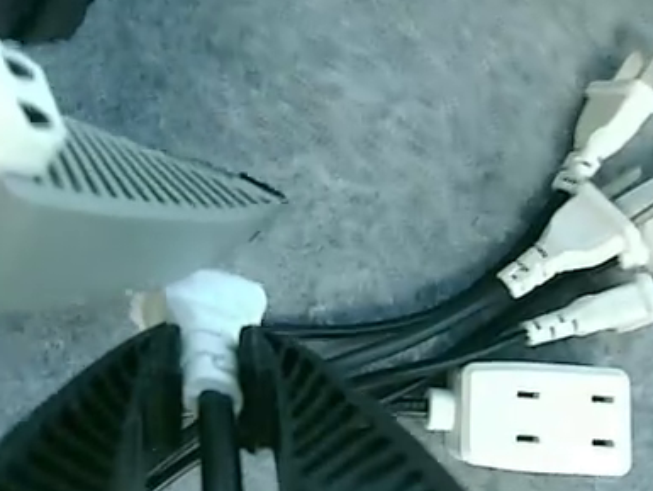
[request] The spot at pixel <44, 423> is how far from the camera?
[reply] 4.0 in, roughly.
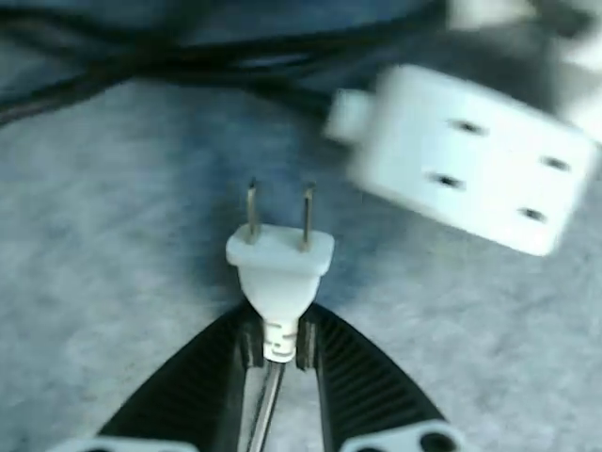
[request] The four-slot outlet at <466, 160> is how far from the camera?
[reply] 3.9 in, roughly.
